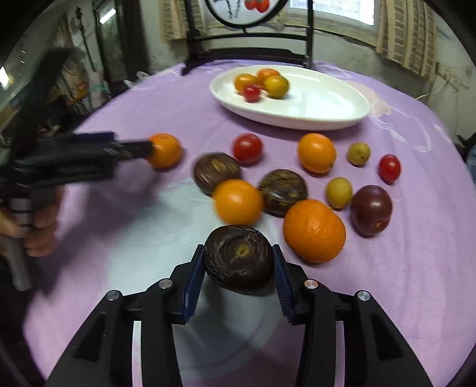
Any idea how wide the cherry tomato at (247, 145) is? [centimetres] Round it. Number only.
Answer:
3
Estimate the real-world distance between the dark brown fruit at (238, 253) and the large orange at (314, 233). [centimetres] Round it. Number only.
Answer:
5
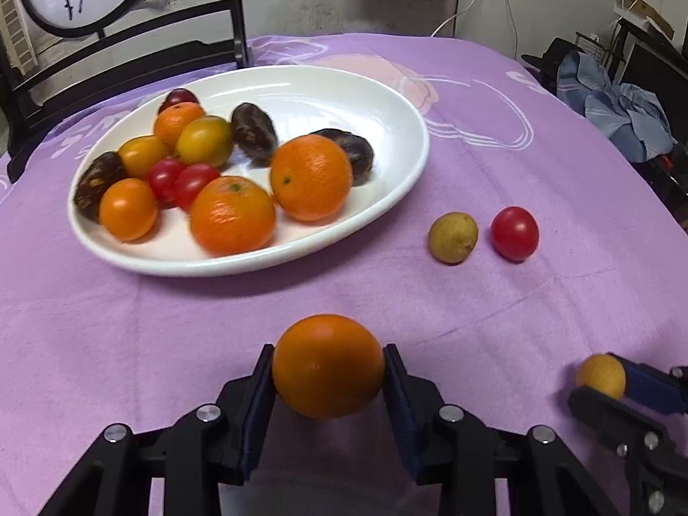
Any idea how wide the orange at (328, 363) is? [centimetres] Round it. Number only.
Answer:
4
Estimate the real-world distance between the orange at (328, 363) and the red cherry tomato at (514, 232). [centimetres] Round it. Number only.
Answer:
13
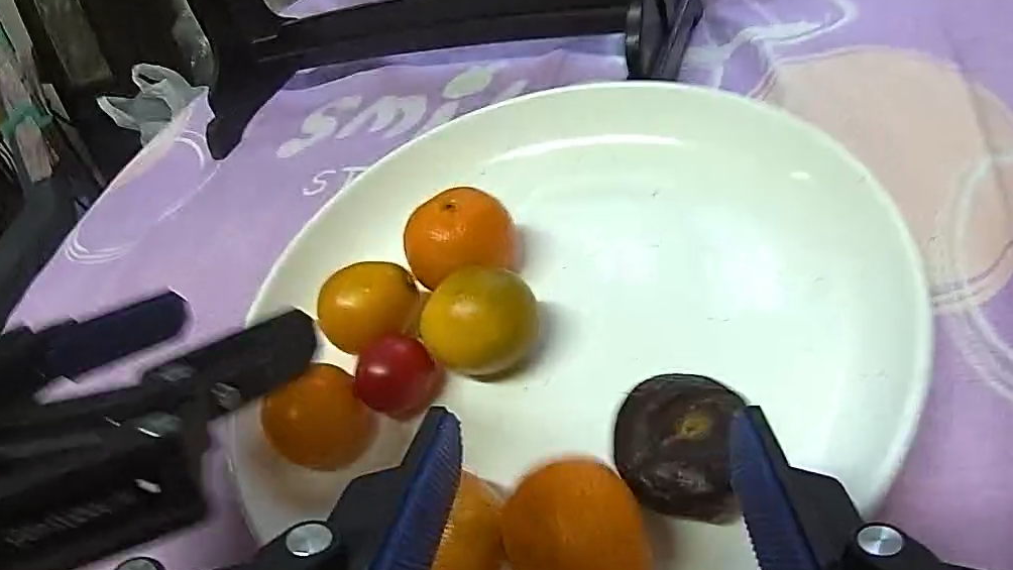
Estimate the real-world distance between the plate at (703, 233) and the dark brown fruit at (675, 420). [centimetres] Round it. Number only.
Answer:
10
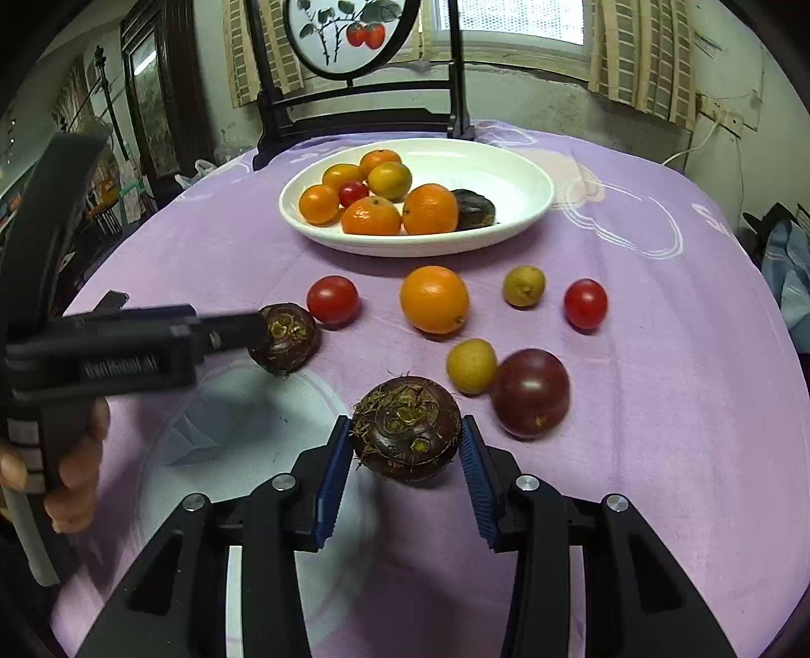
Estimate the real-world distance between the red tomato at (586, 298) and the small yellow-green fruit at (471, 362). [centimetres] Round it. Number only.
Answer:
9
